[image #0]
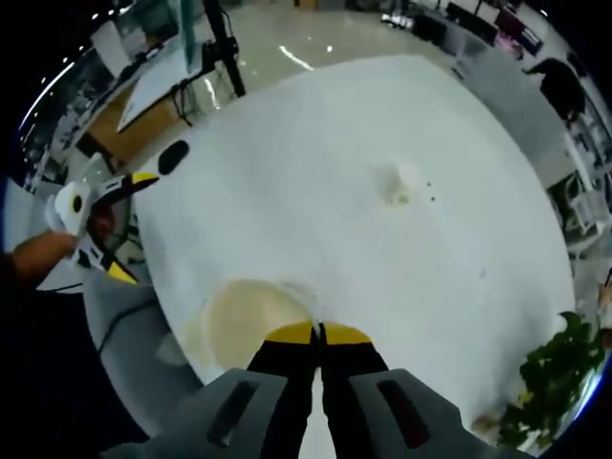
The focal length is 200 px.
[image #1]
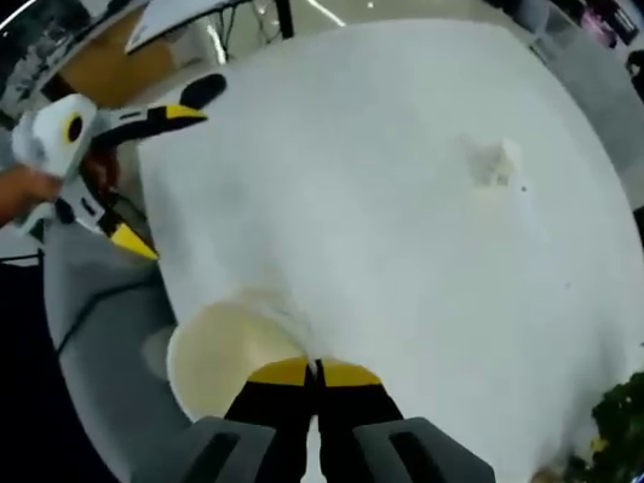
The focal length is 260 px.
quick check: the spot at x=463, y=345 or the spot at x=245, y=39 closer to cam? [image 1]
the spot at x=463, y=345
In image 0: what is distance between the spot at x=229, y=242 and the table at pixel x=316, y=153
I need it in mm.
~239 millimeters
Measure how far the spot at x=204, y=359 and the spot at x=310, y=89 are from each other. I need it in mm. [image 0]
~672 millimeters
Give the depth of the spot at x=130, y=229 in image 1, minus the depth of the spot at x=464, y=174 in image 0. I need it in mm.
-194 millimeters
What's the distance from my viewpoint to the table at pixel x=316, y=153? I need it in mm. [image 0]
~388 millimeters
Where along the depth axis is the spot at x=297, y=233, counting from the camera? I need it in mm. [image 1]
~331 millimeters
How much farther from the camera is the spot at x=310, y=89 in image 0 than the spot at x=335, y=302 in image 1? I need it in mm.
136 millimeters
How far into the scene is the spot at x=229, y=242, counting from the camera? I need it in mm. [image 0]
~342 millimeters
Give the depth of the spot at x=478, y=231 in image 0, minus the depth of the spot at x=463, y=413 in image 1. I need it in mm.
76 millimeters
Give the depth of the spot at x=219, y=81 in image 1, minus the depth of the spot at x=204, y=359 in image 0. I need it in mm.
98 millimeters
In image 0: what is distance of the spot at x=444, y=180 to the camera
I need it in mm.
~377 millimeters
